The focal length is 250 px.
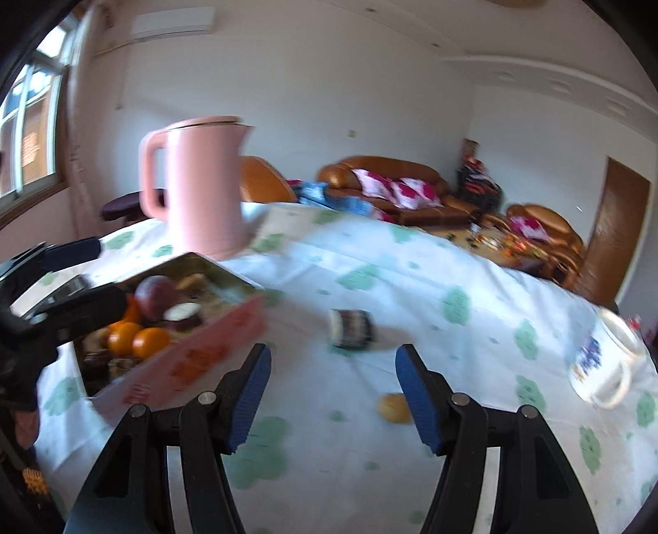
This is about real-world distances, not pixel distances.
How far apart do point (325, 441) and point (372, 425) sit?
0.130ft

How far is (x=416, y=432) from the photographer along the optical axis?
17.0 centimetres

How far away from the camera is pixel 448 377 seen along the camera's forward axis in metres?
0.22

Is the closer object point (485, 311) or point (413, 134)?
point (485, 311)

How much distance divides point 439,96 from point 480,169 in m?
1.36

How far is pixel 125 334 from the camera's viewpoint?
176 millimetres

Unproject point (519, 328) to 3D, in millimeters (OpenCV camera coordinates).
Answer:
(269, 65, 285)

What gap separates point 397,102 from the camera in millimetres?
2615

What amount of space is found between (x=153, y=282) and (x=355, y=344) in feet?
0.73

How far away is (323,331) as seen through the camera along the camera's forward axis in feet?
0.88

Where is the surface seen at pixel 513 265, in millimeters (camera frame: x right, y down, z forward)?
(1254, -124, 1419)

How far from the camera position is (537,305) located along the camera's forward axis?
284mm

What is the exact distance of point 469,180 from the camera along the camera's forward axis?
3337 mm

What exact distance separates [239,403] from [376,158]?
308.2 centimetres

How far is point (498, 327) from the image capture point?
293 millimetres

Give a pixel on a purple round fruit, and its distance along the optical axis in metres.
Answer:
[154, 289], 0.219 metres

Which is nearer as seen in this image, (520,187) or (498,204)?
(520,187)

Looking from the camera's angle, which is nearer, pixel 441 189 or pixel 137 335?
pixel 137 335

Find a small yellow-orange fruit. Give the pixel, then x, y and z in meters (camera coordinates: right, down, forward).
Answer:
[394, 407], at (0.047, 0.095, 0.172)
